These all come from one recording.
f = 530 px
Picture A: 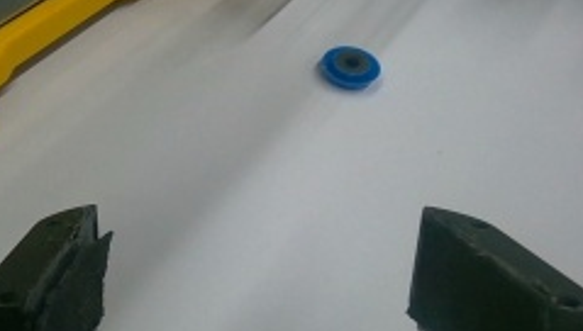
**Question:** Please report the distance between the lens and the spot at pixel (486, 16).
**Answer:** 337 mm

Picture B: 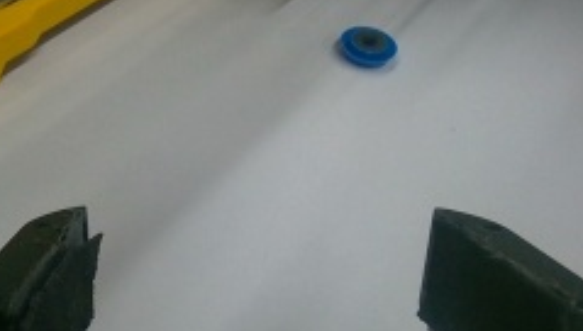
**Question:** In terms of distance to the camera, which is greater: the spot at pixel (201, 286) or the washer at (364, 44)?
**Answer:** the washer at (364, 44)

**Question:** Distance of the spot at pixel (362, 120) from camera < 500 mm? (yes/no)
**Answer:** yes

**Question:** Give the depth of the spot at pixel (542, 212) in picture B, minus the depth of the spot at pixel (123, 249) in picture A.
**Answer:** 42 mm

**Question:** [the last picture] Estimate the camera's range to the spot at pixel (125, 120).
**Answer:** 239 mm

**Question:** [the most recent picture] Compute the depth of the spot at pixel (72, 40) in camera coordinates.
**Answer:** 269 mm

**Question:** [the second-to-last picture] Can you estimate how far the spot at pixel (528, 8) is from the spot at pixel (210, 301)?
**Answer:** 270 mm

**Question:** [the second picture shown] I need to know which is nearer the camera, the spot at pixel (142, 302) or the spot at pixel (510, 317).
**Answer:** the spot at pixel (510, 317)

